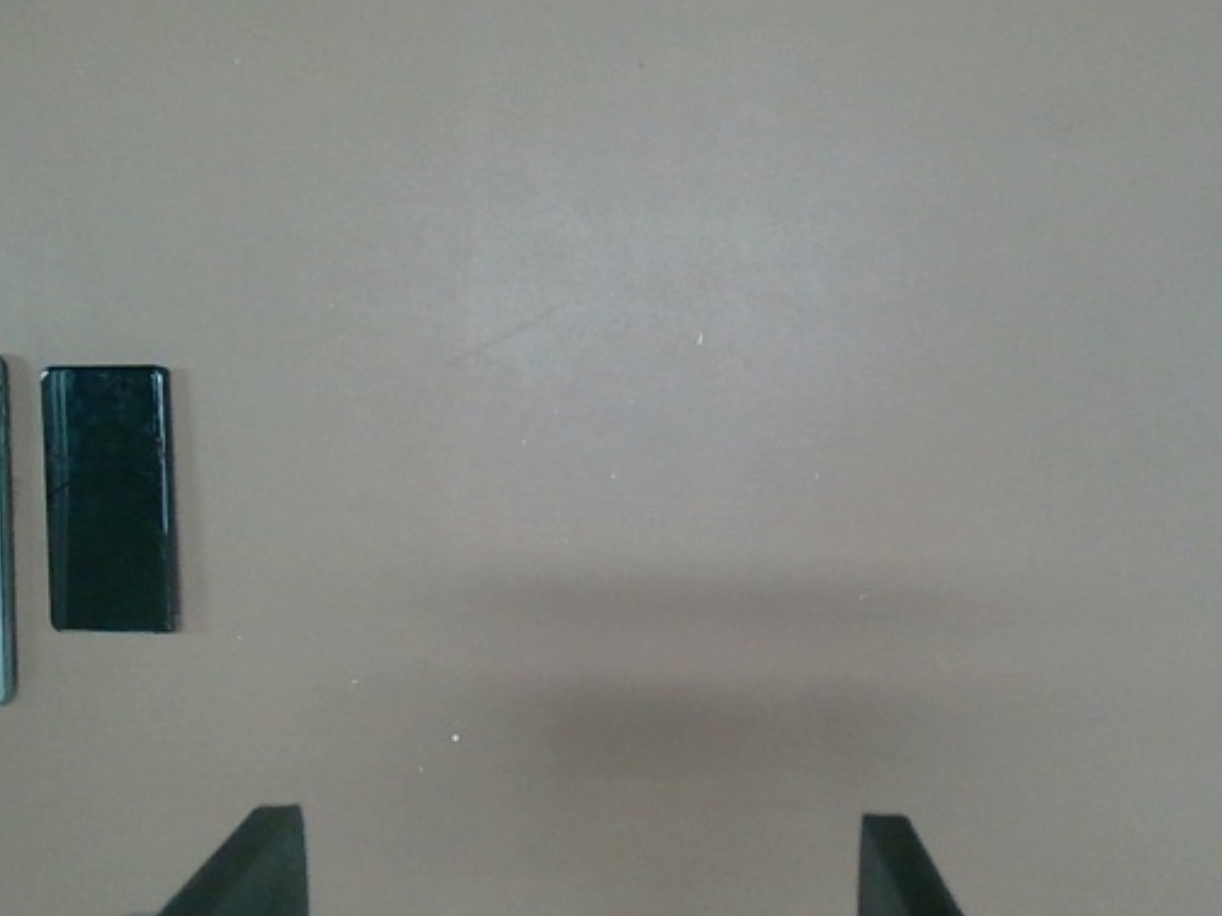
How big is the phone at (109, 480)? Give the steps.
Actual size ≈ 15.5 cm
Edges: (105, 368), (115, 630)
Apparent size = √((115 - 105)² + (630 - 368)²) = 262 px
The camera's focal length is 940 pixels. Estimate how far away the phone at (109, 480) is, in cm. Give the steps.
Depth = focal length · actual size / apparent size = 940 · 15.5 / 262 = 55.6 cm
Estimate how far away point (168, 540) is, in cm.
55.5
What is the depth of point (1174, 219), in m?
0.533
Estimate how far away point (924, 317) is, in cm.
54.0
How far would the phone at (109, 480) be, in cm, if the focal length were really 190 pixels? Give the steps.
Depth = focal length · actual size / apparent size = 190 · 15.5 / 262 = 11.2 cm
